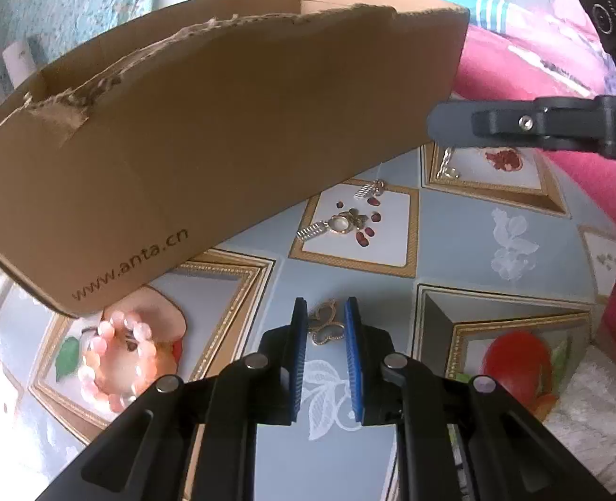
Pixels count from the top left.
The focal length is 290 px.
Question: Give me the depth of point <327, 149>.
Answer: 15.4 centimeters

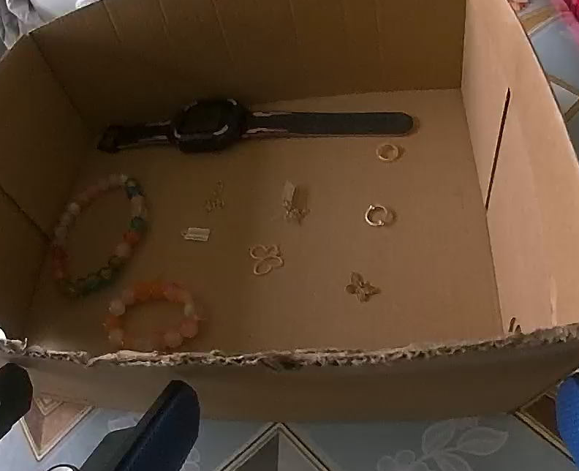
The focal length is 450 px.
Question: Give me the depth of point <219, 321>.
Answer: 23.1 centimeters

